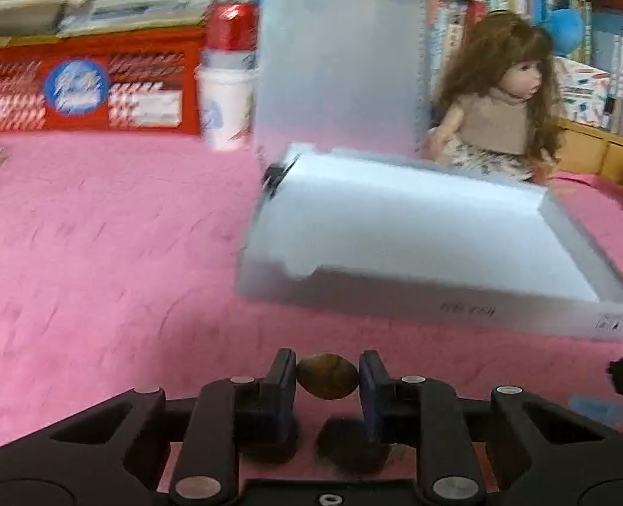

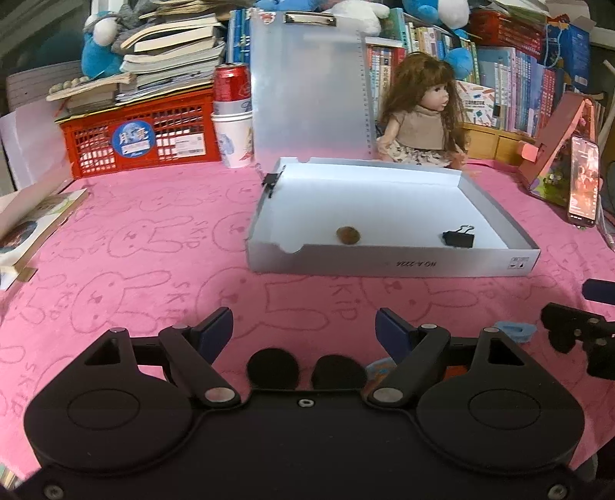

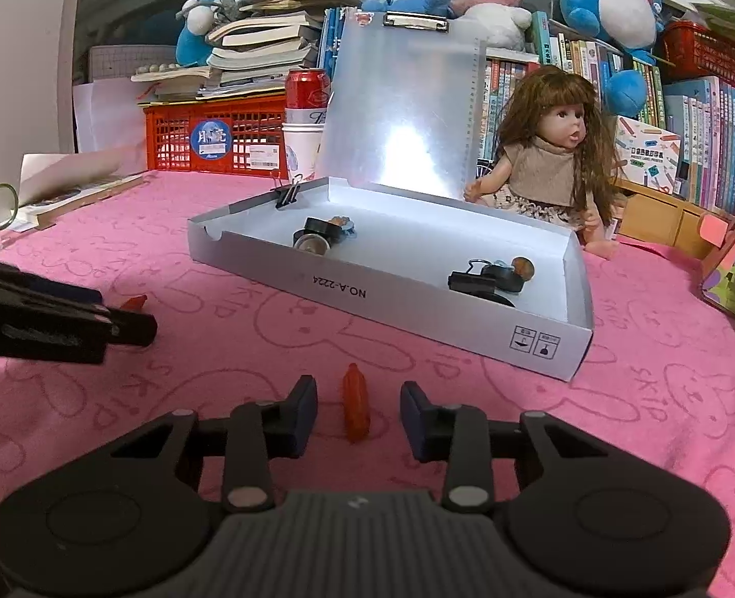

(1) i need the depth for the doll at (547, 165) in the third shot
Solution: about 43.0 cm
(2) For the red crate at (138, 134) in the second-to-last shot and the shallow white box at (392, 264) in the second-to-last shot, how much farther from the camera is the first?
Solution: about 23.8 cm
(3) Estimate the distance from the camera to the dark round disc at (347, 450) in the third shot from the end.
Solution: about 17.9 cm
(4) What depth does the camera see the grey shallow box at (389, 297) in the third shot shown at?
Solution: about 22.4 cm
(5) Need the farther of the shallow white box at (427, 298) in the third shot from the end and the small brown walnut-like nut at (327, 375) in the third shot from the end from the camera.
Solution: the shallow white box
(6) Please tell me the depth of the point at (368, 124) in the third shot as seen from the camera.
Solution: about 51.1 cm
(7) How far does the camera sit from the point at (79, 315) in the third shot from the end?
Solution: about 25.0 cm
